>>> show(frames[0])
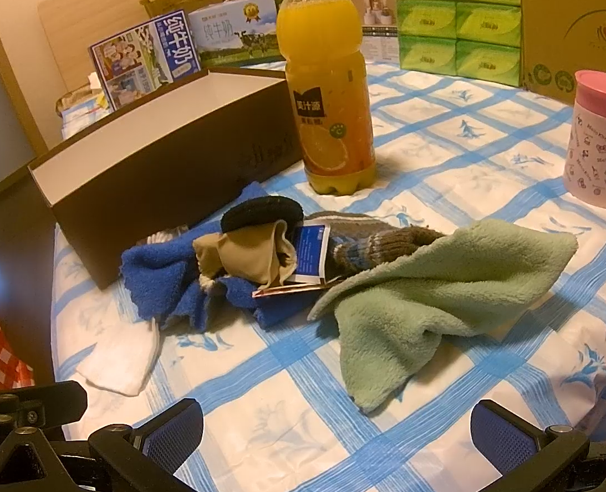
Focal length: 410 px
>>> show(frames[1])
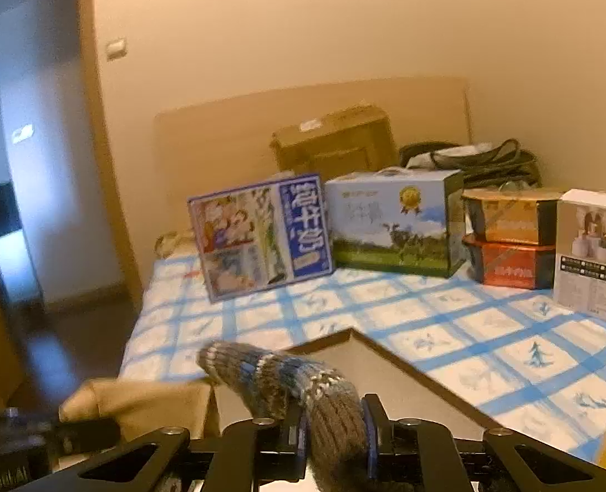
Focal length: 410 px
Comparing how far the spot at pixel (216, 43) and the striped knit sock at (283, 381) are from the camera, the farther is the spot at pixel (216, 43).
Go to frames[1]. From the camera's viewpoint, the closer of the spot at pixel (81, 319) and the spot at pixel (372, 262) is the spot at pixel (372, 262).
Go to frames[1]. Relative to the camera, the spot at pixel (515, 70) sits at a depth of 1356 millimetres.
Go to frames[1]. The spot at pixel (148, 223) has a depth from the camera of 1652 millimetres.
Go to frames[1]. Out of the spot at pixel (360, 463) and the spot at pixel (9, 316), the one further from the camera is the spot at pixel (9, 316).
